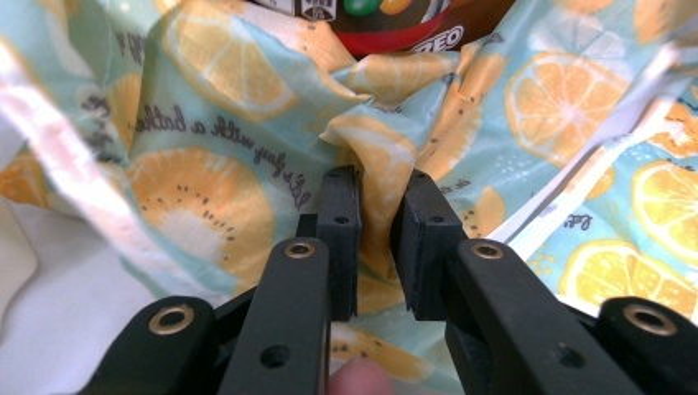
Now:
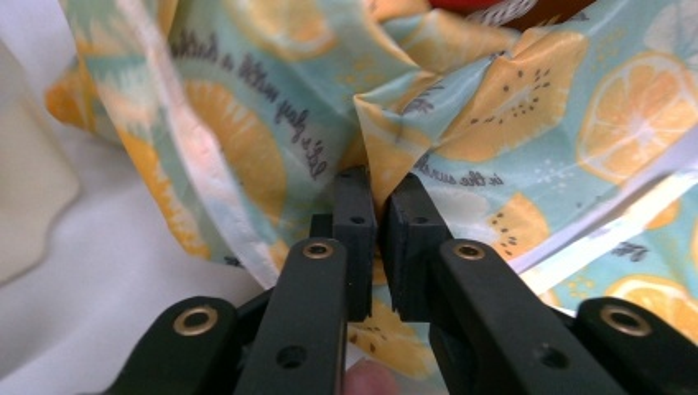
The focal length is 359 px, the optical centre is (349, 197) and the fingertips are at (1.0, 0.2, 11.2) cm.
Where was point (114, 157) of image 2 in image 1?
[75, 228]
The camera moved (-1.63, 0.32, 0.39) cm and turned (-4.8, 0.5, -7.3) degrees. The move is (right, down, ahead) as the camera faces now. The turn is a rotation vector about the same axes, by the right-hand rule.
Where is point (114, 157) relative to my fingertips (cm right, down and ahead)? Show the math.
In image 1: (75, 228)
Lens distortion: small
With the camera's turn undone = (75, 228) rotated by (4.8, -0.5, 7.3) degrees = (70, 163)
Shift in x = 70 − 114 = -44 px
Pixels from centre = 70 − 349 = -279 px
Depth = (focal length × move right − pixels from centre × move ahead) / shift = (359 × (-1.63) − (-279) × 0.39) / (-44) = (-585.17 − (-108.81)) / (-44) = -476.36 / (-44) = 10.8 cm
Right of the camera = (x − centre x) × depth / focal length = (114 − 349) × 10.8 / 359 = -7.1 cm
Down from the camera = (y − centre y) × depth / focal length = (157 − 197) × 10.8 / 359 = -1.2 cm
From the fingertips = (right, down, depth) − fingertips = (-7.1, -1.2, 10.8) − (1.0, 0.2, 11.2) = (-8.1, -1.4, -0.4) cm
Between the fingers? no
